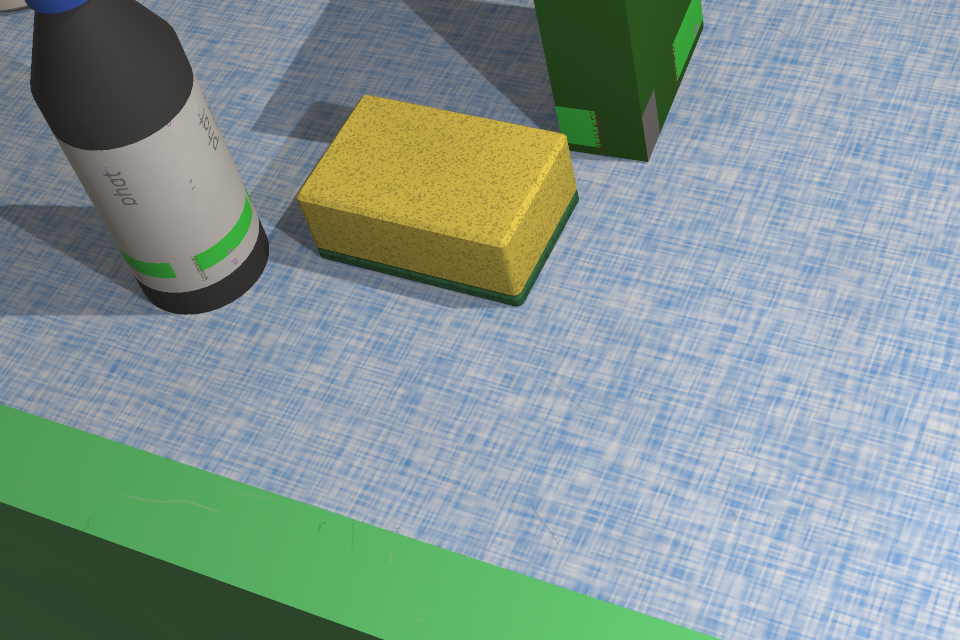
Question: I need to know: is the spot at (443, 47) nearer the camera than the spot at (71, 75) is?
1: Yes
2: No
Answer: 2

Question: Checking: how far is the sponge near (441, 198) from my camera right now?
1: 1752 millimeters
2: 607 millimeters
3: 1031 millimeters
4: 357 millimeters
Answer: 2

Question: Say the depth of the spot at (421, 38).
1: 1587 millimeters
2: 335 millimeters
3: 729 millimeters
Answer: 3

Question: Please compute the straight-line distance between the sponge near (441, 198) and the spot at (71, 75).
1: 33 millimeters
2: 70 millimeters
3: 148 millimeters
Answer: 3

Question: distance camera the spot at (222, 68)
1: 3168 millimeters
2: 1534 millimeters
3: 6543 millimeters
4: 742 millimeters
Answer: 4

Question: Estimate how far from the lens the spot at (125, 356) is.
1: 425 millimeters
2: 640 millimeters
Answer: 2

Question: How far off is the spot at (405, 165) from whoever took this picture?
1: 911 millimeters
2: 1336 millimeters
3: 622 millimeters
4: 424 millimeters
Answer: 3

Question: Any idea how far the spot at (421, 38) is from the spot at (443, 47), in mm?
Answer: 14 millimeters

